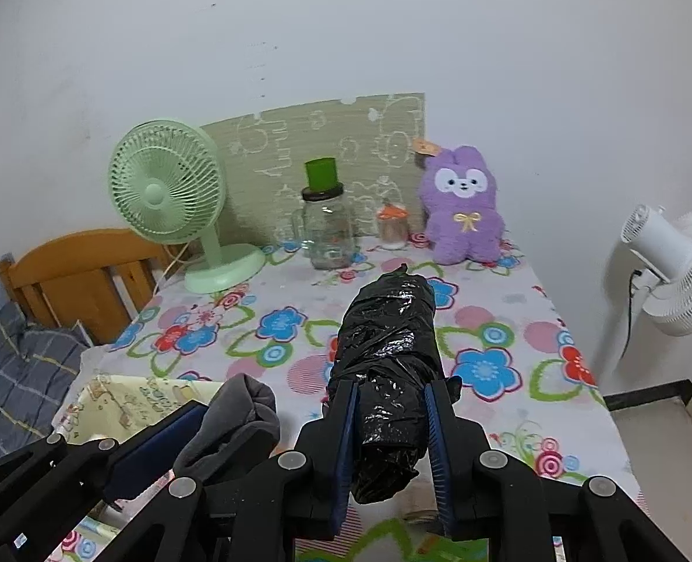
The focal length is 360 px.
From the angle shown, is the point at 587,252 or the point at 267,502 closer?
the point at 267,502

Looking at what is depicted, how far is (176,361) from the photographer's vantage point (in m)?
0.466

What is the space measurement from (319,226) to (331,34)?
0.365 metres

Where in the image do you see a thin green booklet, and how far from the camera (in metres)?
[452, 561], 0.183 metres

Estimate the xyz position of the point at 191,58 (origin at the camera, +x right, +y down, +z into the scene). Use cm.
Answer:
(-32.9, -45.4, 58.2)

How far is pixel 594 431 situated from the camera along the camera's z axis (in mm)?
263

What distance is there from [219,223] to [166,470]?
0.720 m

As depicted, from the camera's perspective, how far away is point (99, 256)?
2.628 ft

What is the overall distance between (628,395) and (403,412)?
1302 mm

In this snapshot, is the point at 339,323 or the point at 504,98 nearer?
the point at 339,323

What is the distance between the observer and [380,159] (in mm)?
661

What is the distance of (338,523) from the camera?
0.219 feet

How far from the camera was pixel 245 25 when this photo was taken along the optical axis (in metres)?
0.544

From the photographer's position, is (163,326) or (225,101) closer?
(163,326)

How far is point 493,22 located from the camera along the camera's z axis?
488mm

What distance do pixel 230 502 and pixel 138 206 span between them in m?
0.559

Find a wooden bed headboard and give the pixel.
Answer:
(73,276)

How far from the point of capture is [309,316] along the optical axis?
514 millimetres

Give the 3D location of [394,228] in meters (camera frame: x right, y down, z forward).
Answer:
(0.087, -0.094, 0.640)

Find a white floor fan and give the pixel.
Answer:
(679, 264)
